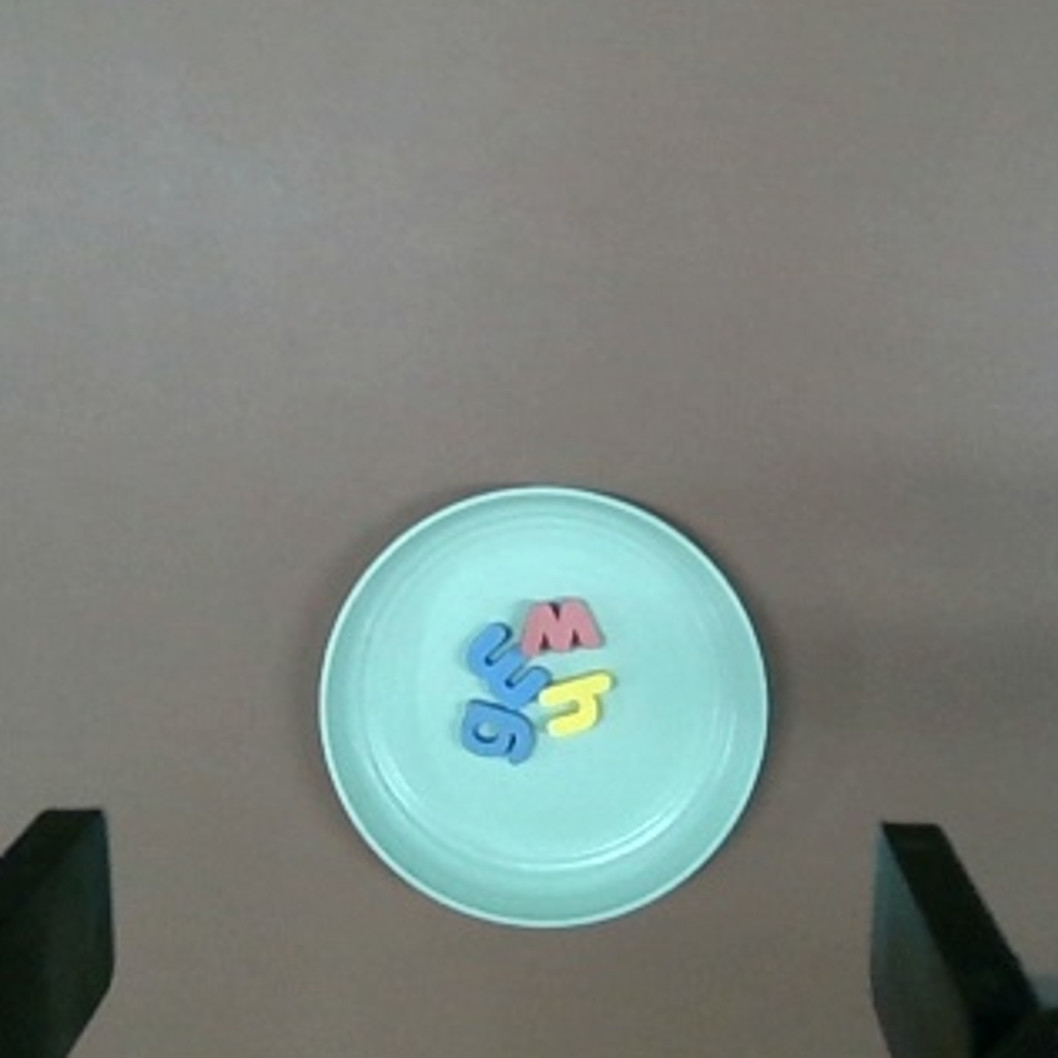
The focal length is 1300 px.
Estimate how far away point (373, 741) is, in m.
0.594
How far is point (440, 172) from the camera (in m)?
0.592
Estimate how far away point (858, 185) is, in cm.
59.2
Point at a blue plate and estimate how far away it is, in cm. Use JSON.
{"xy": [584, 825], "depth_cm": 59.8}
